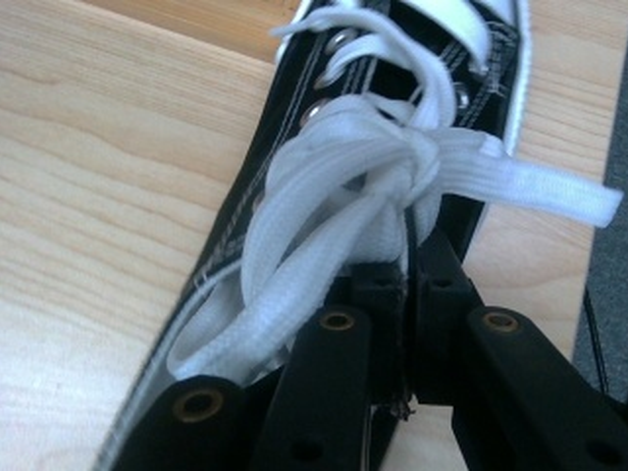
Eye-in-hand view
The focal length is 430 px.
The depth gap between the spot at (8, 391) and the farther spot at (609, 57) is 1 in.
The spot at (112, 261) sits 6 in from the camera.
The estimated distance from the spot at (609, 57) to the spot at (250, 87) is 6 in.
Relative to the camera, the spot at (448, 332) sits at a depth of 3 in.
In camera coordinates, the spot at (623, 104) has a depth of 33 in.
